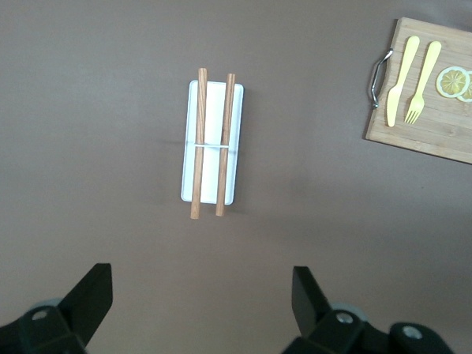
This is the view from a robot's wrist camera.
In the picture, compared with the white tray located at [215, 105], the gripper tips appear lower.
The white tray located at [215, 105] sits 0.562 m from the camera.
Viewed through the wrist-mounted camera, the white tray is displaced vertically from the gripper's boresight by 0.141 m up.
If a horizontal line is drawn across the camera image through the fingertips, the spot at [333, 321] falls below it.
